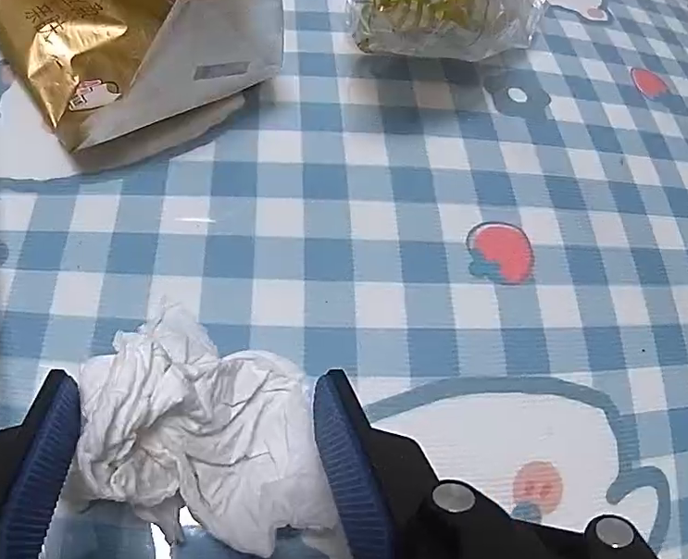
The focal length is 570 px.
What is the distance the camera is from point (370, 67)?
0.719ft

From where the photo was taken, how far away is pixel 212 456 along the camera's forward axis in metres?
0.122

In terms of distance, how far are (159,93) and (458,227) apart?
105 mm

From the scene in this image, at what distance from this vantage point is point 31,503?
0.248 feet

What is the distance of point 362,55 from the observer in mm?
222

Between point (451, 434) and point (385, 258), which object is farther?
point (385, 258)

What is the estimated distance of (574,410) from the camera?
0.526 feet

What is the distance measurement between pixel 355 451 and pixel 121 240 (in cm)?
11.0

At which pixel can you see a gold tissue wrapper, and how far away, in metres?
(96, 3), 0.201 metres

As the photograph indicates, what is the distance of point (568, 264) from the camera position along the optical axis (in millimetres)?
185

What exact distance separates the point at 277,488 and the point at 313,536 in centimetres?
2.2

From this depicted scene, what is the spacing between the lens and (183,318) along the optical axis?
0.151 meters

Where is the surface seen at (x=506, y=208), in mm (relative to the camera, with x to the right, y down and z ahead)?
(57, -23, 192)

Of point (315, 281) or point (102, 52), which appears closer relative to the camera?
point (315, 281)

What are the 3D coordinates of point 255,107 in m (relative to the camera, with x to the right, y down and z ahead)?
(-0.031, -0.063, 0.200)

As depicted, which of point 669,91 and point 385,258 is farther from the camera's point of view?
point 669,91

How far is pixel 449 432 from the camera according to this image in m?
0.152

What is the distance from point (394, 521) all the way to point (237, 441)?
5.7 cm

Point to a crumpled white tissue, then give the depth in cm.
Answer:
(197, 428), 12.1 cm
